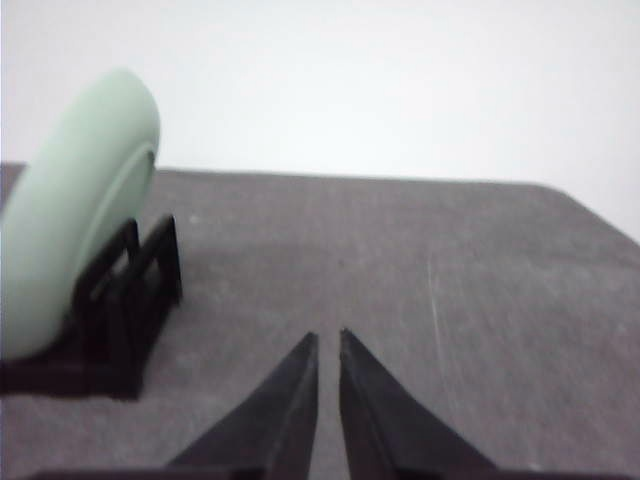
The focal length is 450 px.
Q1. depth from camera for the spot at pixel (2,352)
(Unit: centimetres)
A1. The depth is 24.5 centimetres.

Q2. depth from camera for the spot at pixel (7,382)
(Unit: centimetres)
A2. The depth is 28.6 centimetres.

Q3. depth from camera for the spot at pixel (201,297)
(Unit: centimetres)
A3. The depth is 40.2 centimetres.

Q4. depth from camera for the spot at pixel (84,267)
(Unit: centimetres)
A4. The depth is 26.0 centimetres.

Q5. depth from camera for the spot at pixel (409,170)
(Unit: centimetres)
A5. The depth is 74.6 centimetres.

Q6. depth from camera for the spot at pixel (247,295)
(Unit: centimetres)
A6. The depth is 41.0 centimetres.

